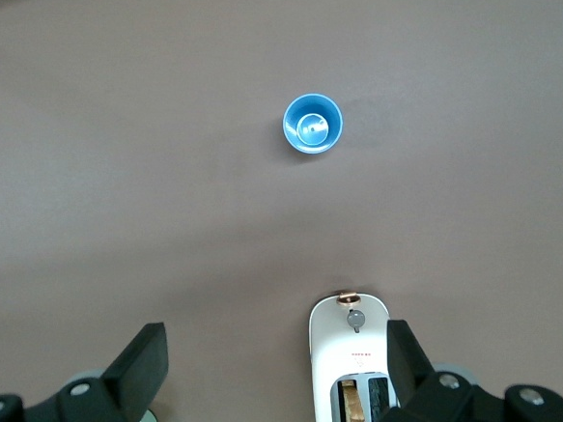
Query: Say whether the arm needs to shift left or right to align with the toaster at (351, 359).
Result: The toaster at (351, 359)? right.
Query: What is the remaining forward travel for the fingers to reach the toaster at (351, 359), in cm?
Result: Approx. 29.6 centimetres.
